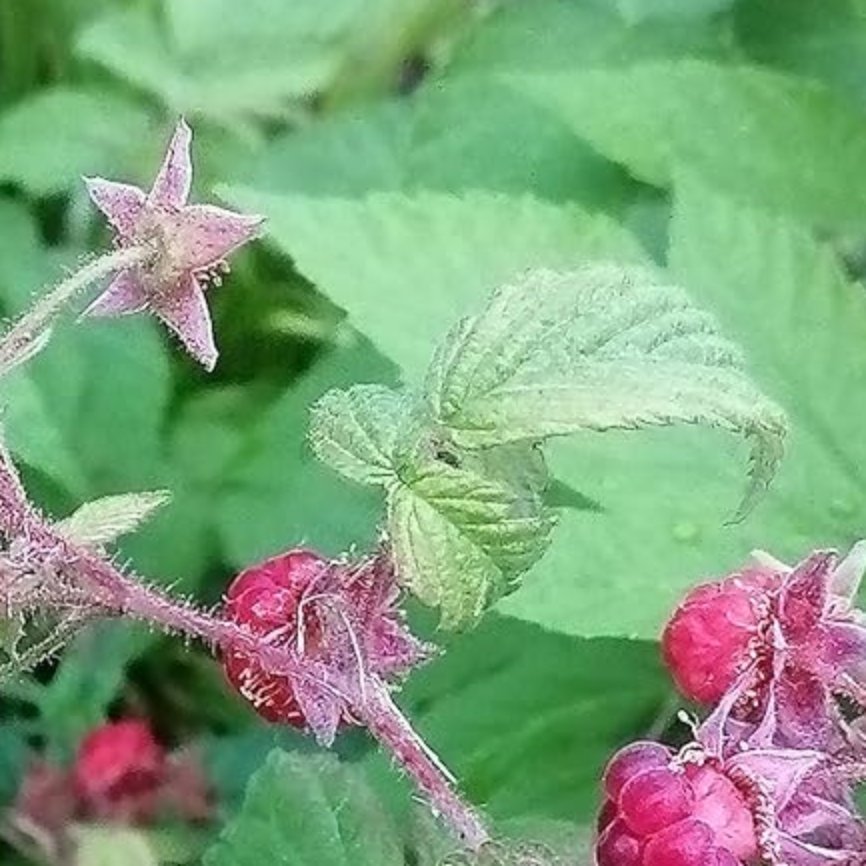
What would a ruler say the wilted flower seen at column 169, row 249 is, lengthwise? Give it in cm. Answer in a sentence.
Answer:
It's about 1.8 cm long.
